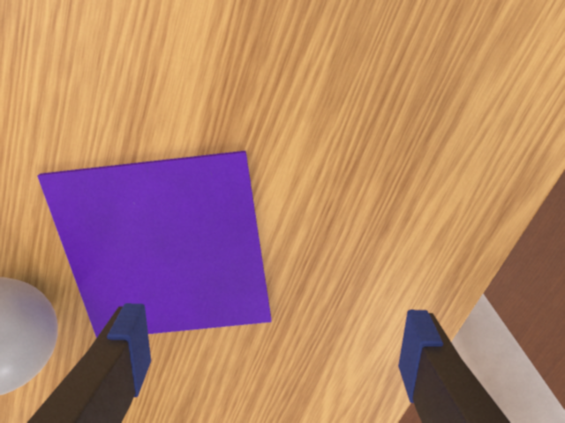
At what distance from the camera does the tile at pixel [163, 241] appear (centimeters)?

23.1 centimeters

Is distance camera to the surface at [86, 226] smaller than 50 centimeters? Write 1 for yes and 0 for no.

1

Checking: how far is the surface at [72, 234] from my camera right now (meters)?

0.229 meters

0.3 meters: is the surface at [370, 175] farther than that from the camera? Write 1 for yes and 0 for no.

0

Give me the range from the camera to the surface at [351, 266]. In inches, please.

9.6 inches

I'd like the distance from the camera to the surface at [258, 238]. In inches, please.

9.1 inches

